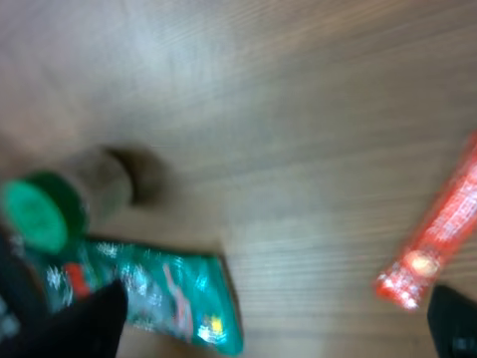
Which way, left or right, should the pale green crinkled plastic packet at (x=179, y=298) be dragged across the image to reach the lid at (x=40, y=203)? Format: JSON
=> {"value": "left"}
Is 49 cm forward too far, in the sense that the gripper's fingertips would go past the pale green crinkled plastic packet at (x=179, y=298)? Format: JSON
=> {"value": true}
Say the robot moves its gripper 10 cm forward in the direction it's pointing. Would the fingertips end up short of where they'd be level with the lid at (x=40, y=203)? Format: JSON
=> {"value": true}
